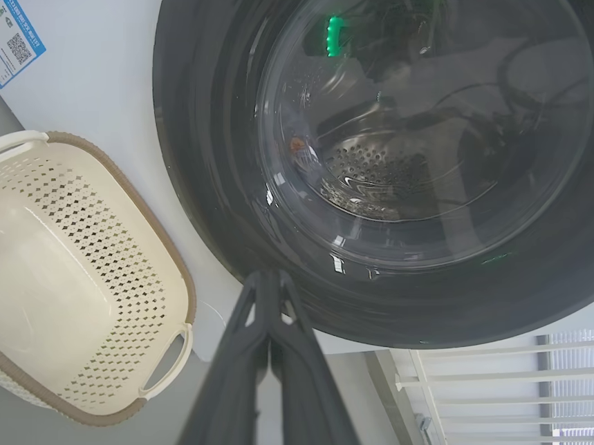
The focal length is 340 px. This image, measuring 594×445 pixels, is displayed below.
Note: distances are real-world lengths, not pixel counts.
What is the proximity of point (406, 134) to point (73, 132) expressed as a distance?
396 millimetres

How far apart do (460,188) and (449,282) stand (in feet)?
0.321

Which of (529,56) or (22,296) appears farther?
(22,296)

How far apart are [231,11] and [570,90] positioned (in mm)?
284

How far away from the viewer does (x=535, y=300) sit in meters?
0.336

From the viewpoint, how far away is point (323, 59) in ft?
1.041

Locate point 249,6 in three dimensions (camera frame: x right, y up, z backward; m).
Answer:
(-0.039, 0.180, -0.275)

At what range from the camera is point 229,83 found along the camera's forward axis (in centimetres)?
31.3

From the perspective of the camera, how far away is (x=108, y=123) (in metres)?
0.387

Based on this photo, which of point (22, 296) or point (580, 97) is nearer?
point (580, 97)

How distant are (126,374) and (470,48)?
49.5 cm

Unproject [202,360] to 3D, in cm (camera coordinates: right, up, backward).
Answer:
(-17.1, -25.2, -60.8)

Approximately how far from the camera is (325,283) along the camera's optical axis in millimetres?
395

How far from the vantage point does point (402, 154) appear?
0.349 metres

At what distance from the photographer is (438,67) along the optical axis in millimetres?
300

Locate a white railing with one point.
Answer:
(499, 376)

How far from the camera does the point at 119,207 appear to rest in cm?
43.1

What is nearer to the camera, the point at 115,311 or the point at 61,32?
the point at 61,32
